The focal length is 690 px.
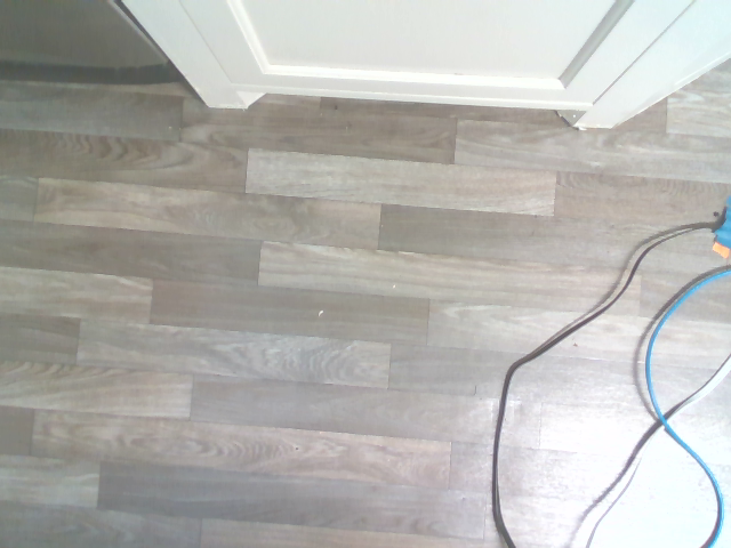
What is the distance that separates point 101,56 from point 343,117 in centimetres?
32.8

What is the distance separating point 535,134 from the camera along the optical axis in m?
1.00

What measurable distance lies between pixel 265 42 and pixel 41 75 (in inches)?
15.16

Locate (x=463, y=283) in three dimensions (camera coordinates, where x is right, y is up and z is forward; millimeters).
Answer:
(139, -22, 996)

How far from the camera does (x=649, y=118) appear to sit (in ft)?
3.27

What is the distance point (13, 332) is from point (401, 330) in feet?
1.83

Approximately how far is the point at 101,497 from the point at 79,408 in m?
0.13

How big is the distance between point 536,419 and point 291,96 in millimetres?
581

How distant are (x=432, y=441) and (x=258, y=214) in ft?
1.35

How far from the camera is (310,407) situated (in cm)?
99.2

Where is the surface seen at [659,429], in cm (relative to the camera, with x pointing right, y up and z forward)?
(41.2, -22.8, 98.5)

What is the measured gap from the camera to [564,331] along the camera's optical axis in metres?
0.99

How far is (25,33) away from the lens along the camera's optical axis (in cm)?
82.2

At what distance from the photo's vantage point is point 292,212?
3.288 feet

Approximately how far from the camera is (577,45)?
751 mm

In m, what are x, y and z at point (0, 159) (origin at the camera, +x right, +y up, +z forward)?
(-0.529, 0.158, 1.011)

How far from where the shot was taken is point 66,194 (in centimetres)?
100.7

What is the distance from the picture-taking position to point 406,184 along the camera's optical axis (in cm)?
100.0
